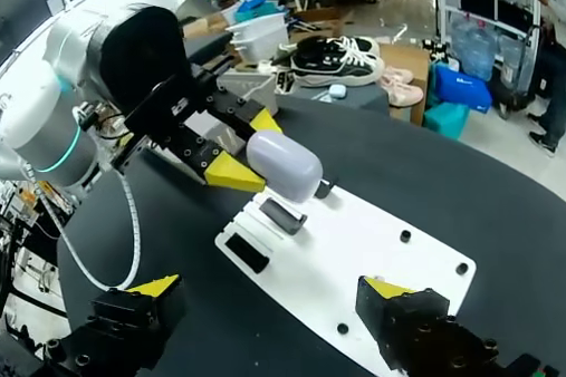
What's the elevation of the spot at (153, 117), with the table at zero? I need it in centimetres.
20.0 cm.
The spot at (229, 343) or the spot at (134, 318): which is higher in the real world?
The spot at (134, 318).
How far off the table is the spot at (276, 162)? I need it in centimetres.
16.7 cm.
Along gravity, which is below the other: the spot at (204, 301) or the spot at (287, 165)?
The spot at (204, 301).
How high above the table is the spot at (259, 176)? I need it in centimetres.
15.6 cm.
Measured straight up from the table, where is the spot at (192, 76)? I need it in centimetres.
20.8 cm.
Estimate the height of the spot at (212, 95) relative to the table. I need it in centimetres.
18.9 cm.
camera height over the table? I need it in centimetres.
26.1 cm.
